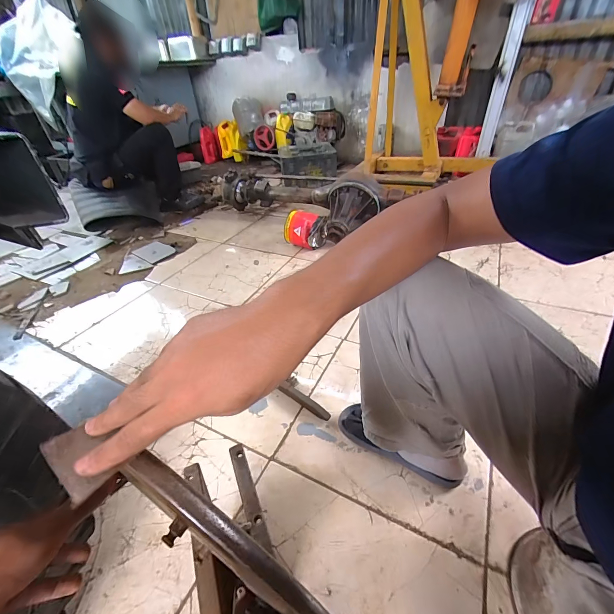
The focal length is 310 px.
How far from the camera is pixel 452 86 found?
1.44m

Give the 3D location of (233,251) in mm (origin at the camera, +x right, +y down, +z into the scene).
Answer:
(-347, -262, 1448)

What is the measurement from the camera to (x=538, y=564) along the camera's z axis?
417 millimetres

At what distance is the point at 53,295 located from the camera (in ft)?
3.94

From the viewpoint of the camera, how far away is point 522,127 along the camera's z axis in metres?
1.77

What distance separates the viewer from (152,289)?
4.007 ft

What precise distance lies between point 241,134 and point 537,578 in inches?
113.29

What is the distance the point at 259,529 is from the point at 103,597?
31.0cm

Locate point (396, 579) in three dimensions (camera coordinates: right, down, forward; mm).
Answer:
(140, 426, 478)

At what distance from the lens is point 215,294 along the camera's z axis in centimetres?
117.4

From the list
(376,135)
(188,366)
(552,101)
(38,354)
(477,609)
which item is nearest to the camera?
(188,366)

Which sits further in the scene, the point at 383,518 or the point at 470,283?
the point at 383,518

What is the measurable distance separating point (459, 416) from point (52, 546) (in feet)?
1.34

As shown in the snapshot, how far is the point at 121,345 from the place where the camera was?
96.4 centimetres

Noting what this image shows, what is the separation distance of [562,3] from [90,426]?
8.295ft

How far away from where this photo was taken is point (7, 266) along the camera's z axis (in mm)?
1397

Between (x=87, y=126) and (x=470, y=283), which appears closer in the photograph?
(x=470, y=283)

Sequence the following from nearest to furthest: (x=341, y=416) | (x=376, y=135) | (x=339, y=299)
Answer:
1. (x=339, y=299)
2. (x=341, y=416)
3. (x=376, y=135)

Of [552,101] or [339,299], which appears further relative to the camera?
[552,101]

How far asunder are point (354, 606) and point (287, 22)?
2.40 metres

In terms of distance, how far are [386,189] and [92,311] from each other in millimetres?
1317

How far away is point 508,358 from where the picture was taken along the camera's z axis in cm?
31.9

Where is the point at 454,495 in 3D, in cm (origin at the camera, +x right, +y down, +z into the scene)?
(27.4, 35.0, 56.7)
